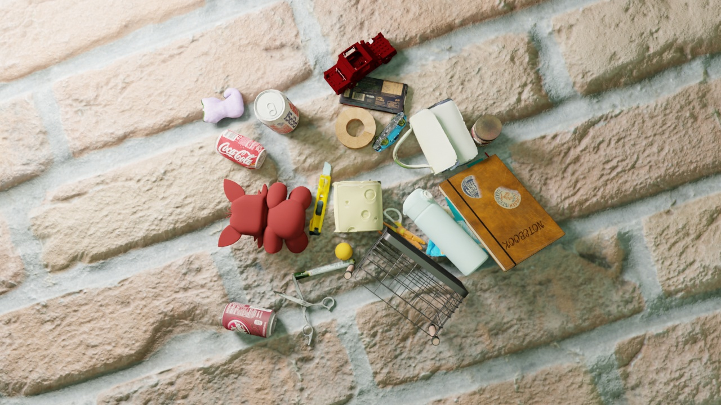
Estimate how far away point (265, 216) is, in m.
1.099
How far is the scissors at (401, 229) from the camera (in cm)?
118.8
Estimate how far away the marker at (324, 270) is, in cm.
119.5
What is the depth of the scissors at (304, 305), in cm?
119.2
